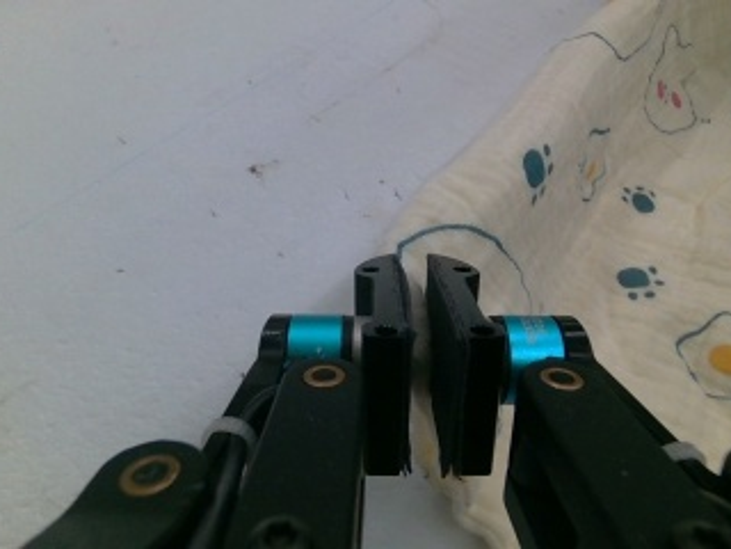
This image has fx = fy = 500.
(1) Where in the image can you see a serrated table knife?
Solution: not in view
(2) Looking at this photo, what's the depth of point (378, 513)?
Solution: approx. 13.3cm
